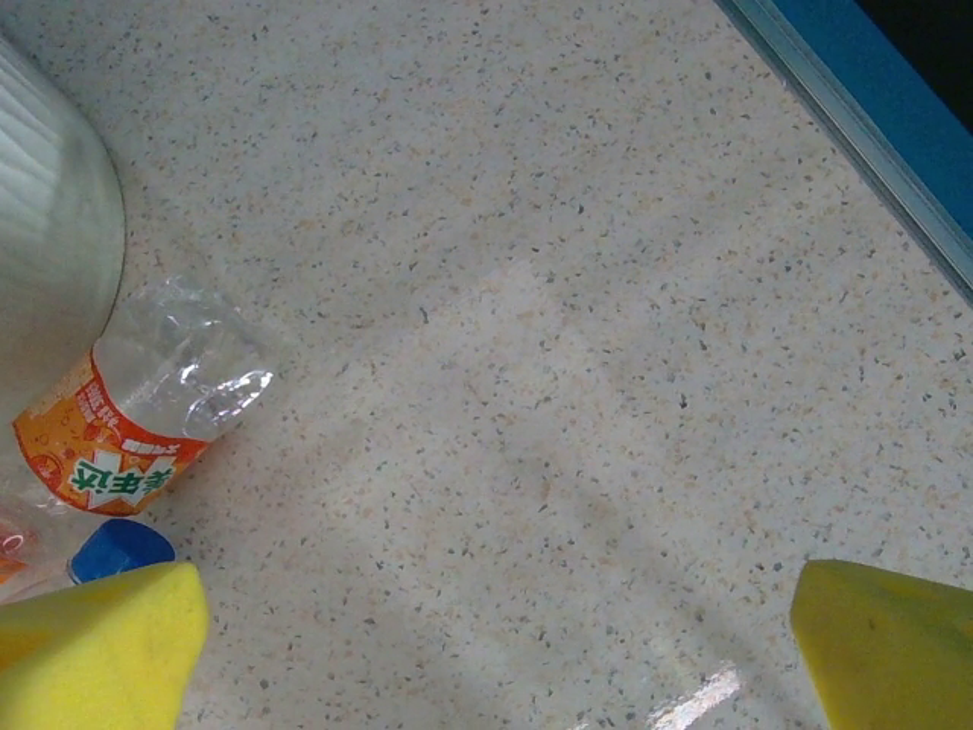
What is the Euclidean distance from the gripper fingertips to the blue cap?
7.3 inches

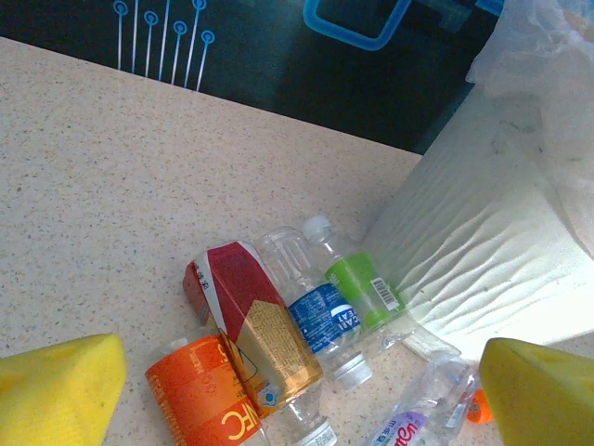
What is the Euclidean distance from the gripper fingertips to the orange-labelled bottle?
7.3 inches

